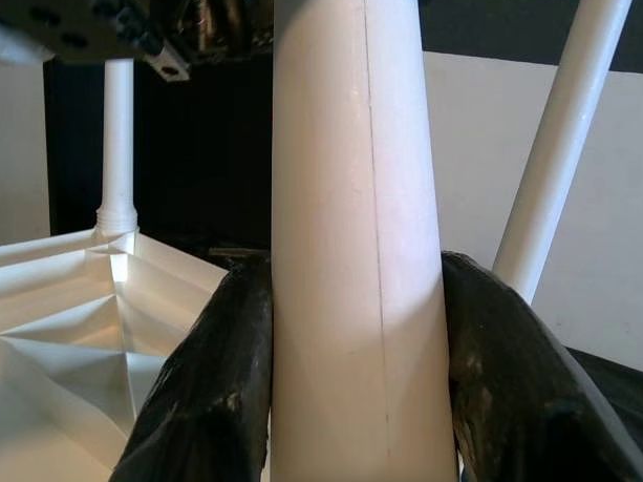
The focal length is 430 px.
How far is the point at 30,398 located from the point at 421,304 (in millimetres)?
325

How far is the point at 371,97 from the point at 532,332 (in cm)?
4.9

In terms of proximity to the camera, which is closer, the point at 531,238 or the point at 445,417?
the point at 445,417

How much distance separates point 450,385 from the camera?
7.4 centimetres

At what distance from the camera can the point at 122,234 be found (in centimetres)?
54.0

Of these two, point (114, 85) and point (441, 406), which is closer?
point (441, 406)

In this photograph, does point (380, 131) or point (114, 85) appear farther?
point (114, 85)

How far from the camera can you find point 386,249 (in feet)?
0.24

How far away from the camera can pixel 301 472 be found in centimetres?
7.3

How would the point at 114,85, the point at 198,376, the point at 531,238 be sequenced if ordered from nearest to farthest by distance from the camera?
the point at 198,376 < the point at 531,238 < the point at 114,85

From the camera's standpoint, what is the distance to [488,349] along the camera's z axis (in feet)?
0.21

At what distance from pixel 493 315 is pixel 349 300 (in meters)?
0.02

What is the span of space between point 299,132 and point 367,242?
26mm

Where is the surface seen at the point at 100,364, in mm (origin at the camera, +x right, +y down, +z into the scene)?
(-176, 98, 333)

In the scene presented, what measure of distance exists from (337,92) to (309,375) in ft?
0.17

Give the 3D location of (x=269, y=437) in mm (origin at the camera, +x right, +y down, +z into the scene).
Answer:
(-10, 37, 80)

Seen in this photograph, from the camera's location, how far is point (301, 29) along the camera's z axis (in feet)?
0.27

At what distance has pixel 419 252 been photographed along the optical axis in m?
0.08

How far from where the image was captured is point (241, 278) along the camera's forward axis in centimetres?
8.0

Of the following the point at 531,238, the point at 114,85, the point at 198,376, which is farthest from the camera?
the point at 114,85

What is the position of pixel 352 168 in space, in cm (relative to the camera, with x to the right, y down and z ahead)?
(0.6, -1.3, 7.7)

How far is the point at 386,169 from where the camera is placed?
0.255 feet

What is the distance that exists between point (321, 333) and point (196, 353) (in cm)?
2.1
